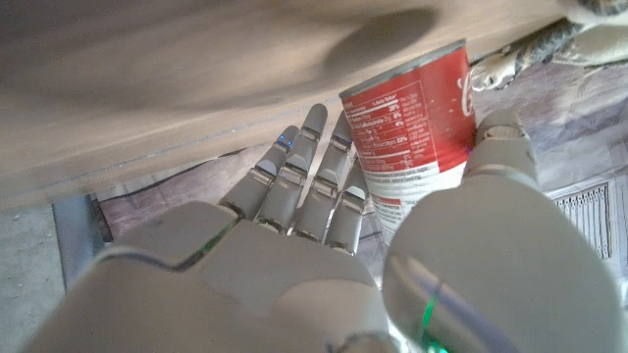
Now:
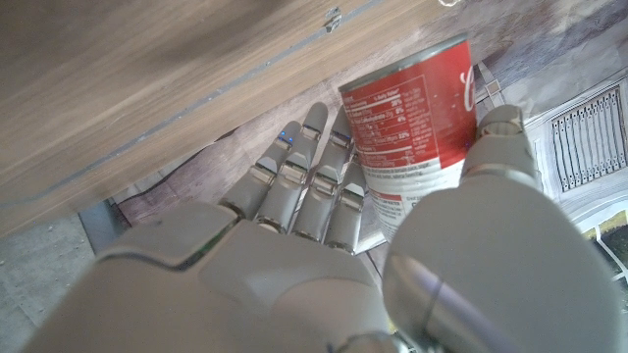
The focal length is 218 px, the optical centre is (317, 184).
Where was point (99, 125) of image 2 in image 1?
[115, 146]
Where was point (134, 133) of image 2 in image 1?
[146, 152]
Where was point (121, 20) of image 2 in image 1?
[184, 79]
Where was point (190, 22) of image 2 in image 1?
[249, 82]
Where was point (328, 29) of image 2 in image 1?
hidden
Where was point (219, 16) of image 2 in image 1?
[278, 79]
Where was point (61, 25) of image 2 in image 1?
[122, 80]
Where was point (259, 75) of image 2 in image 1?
[287, 116]
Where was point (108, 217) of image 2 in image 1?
[85, 213]
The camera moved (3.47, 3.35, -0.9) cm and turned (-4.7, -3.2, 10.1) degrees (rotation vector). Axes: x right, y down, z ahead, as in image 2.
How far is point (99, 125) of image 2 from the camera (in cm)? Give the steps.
Match in image 1: (115, 146)
Lens distortion: small
Corrected for the turn = (115, 146) rotated by (4.7, 3.2, -10.1) degrees = (130, 164)
Parallax in y = 164 − 125 = 39 px
Pixels from centre = 164 − 184 = -20 px
Depth = (focal length × move down − pixels from centre × move ahead) ÷ parallax = (218 × 3.35 − (-20) × (-0.9)) ÷ 39 = (730.3 − 18) ÷ 39 = 712.3 ÷ 39 = 18.3 cm
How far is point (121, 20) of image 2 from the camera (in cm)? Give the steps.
Match in image 1: (184, 79)
Lens distortion: small, but non-square pixels can throw off triangulation
Depth by eye ≈ 10.7 cm
